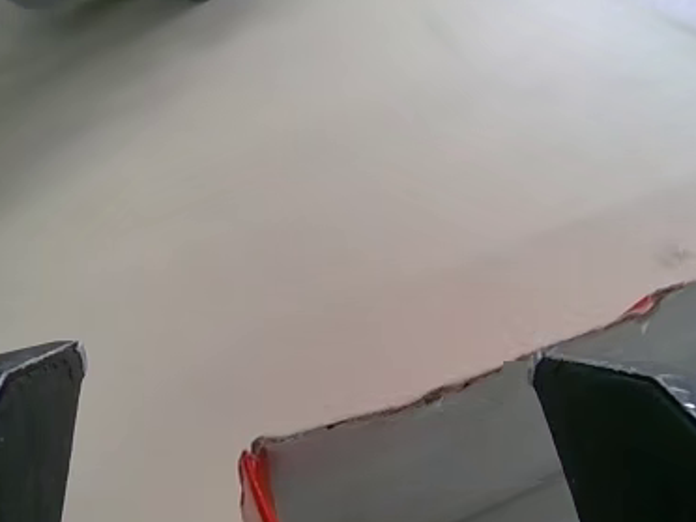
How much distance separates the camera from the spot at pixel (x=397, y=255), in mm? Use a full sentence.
The distance between the lens and the spot at pixel (x=397, y=255) is 244 millimeters.
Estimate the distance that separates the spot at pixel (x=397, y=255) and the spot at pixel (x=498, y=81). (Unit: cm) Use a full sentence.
A string stretched from the spot at pixel (x=397, y=255) to the spot at pixel (x=498, y=81) would measure 10.3 centimeters.
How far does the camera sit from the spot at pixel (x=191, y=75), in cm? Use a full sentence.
The z-distance from the camera to the spot at pixel (x=191, y=75) is 31.2 centimeters.
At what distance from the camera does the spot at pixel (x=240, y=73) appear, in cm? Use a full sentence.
The range from the camera to the spot at pixel (x=240, y=73) is 31.3 centimeters.
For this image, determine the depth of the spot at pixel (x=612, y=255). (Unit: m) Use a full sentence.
From where the picture was taken, the spot at pixel (x=612, y=255) is about 0.243 meters away.
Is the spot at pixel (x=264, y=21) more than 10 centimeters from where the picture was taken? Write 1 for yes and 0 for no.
1
